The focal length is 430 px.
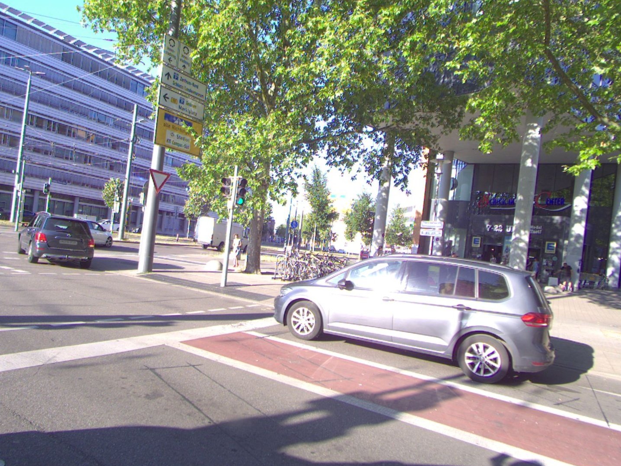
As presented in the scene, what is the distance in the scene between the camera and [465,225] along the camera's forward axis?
130ft

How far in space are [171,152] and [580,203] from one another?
25632 millimetres

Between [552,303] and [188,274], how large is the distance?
11675 millimetres

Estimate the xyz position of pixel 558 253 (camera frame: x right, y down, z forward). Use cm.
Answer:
(1715, 140, 3142)

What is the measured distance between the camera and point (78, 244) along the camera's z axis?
12.6 m

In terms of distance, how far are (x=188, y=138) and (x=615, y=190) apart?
3294 cm

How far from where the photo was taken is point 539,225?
32.6 m

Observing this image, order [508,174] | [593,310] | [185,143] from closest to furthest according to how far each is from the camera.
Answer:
[185,143]
[593,310]
[508,174]

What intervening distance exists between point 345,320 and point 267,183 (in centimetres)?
1090

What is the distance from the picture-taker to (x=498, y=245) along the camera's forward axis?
114ft

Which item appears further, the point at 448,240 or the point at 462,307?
the point at 448,240

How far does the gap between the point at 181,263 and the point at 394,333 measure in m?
15.1

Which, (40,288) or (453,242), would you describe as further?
(453,242)

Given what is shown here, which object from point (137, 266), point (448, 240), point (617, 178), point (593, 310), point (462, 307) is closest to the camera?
point (462, 307)

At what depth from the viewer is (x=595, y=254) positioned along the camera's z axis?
34995 mm

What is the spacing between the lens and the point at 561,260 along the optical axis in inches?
1237

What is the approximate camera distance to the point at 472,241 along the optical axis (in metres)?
36.1

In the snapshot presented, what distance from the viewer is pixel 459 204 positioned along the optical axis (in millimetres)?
39921

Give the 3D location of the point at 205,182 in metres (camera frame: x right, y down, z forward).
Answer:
(-3.87, -1.78, 15.41)

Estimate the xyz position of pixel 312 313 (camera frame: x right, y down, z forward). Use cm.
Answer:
(2, 133, 735)

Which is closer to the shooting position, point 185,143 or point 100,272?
point 100,272

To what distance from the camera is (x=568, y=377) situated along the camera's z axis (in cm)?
722

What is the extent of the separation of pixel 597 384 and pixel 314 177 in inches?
1291
